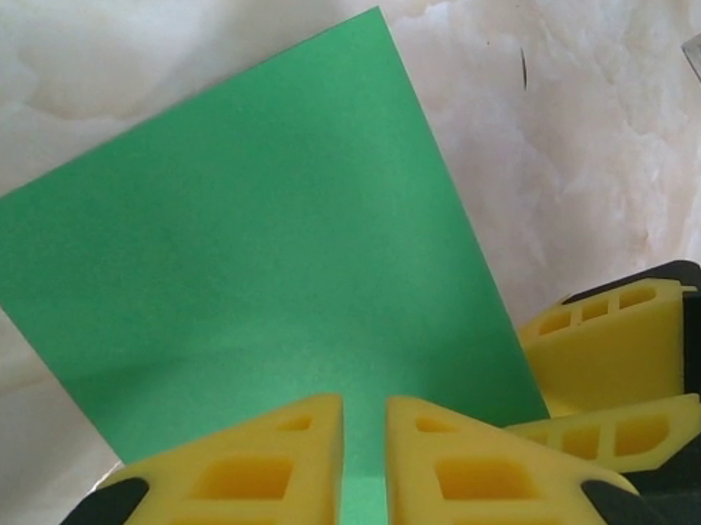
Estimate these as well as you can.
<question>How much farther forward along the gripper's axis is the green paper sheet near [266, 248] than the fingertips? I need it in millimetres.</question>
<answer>About 26 millimetres.</answer>
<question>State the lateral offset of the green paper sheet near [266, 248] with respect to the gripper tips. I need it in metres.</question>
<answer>Left by 0.019 metres.</answer>
